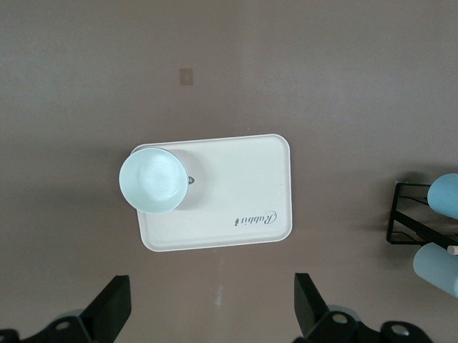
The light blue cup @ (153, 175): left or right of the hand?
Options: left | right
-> left
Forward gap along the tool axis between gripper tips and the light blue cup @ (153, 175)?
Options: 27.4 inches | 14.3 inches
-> 14.3 inches
